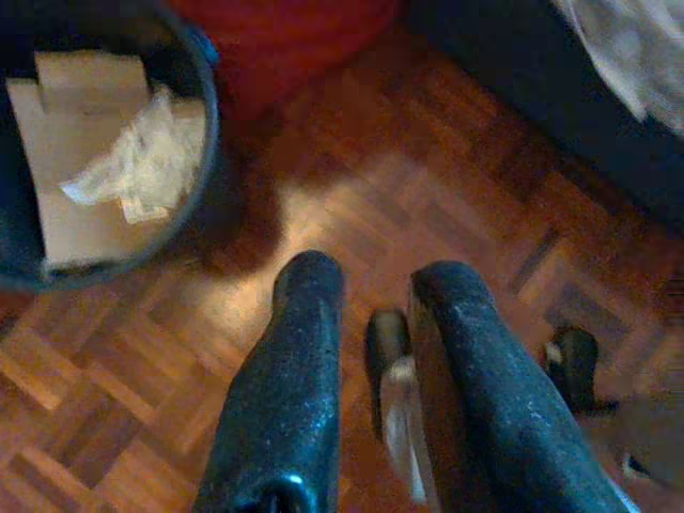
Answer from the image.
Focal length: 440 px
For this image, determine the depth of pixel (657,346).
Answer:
roughly 64.1 centimetres
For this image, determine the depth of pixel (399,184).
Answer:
roughly 65.6 centimetres
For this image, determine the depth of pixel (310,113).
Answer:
roughly 66.3 centimetres
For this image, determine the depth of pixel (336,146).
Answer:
roughly 66.0 centimetres
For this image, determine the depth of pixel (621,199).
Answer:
roughly 65.0 centimetres
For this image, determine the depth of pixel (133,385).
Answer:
roughly 63.3 centimetres
